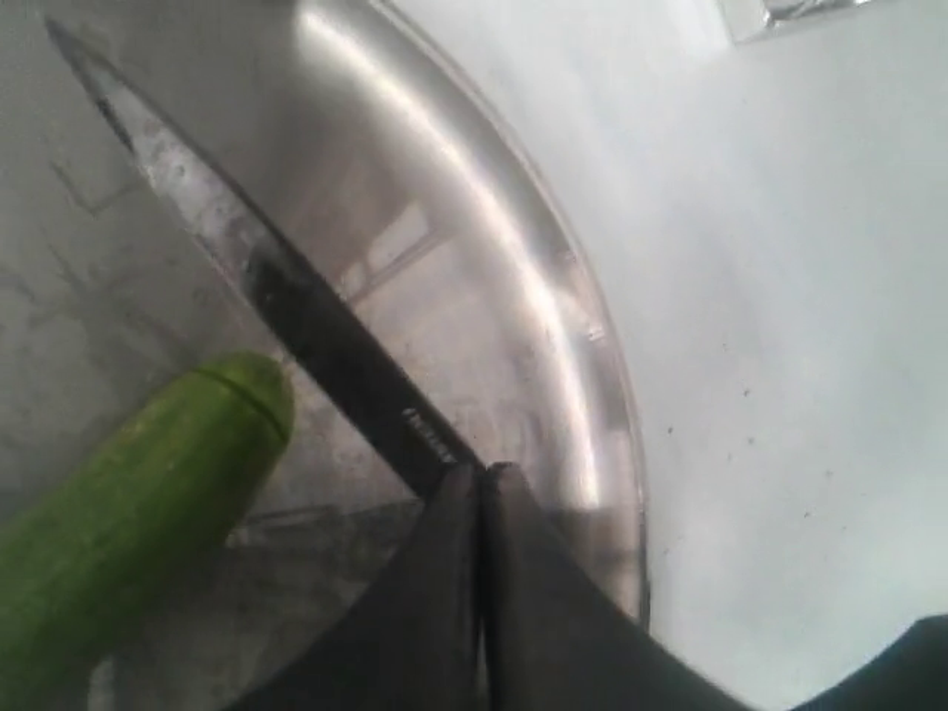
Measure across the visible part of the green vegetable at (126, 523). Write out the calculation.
Actual size ≈ 2.4 cm
Edges: (76, 473), (174, 572)
Size in the image = √((174 - 76)² + (572 - 473)²) = 139 px
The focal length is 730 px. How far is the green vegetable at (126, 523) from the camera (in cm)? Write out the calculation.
Distance from the camera = focal length × actual size / size in the image = 730 × 2.4 / 139 = 12.6 cm
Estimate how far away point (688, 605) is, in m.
0.218
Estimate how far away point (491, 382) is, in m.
0.190
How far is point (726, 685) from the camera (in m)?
0.220
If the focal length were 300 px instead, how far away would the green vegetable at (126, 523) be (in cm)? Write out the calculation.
Distance from the camera = focal length × actual size / size in the image = 300 × 2.4 / 139 = 5.2 cm
